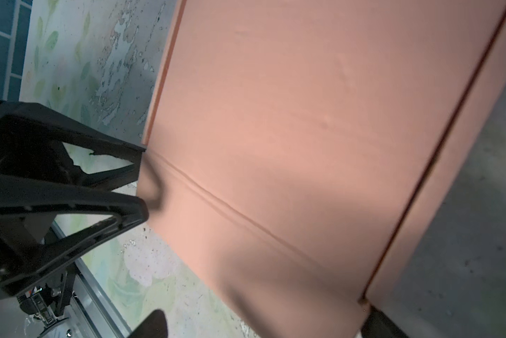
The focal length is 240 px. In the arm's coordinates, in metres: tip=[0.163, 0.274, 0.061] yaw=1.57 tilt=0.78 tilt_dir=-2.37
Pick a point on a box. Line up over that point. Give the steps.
Box: pixel (319, 127)
Where the gripper would land: (268, 313)
Error right in the image ~ 0.025 m
Error up in the image ~ 0.069 m
Image right, in the arm's axes = (cos(yaw), sin(yaw)) = (cos(1.57), sin(1.57)) = (0.001, 1.000)
Image up, in the arm's axes = (-sin(yaw), cos(yaw)) = (-1.000, 0.001)
Move = error right * image right + error up * image up = 0.025 * (0.001, 1.000) + 0.069 * (-1.000, 0.001) = (-0.069, 0.025) m
Target = tip + move = (0.163, 0.274) + (-0.069, 0.025) = (0.094, 0.299) m
Distance to move = sqrt((-0.069)**2 + 0.025**2) = 0.073 m
Already lined up (within 0.02 m)? 0.073 >= 0.02, so no
